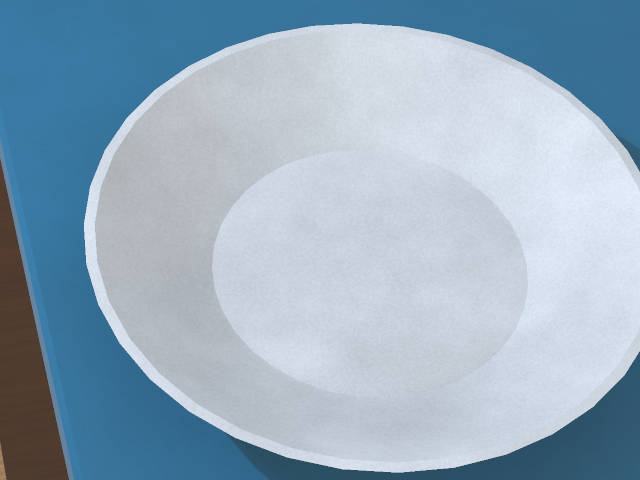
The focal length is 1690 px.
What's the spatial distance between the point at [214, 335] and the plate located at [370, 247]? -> 0.057m
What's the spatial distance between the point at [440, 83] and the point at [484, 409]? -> 0.118m
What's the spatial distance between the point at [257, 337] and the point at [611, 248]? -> 0.104m
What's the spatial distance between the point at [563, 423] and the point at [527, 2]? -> 0.187m
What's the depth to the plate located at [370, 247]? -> 0.494m
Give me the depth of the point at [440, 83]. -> 0.522m
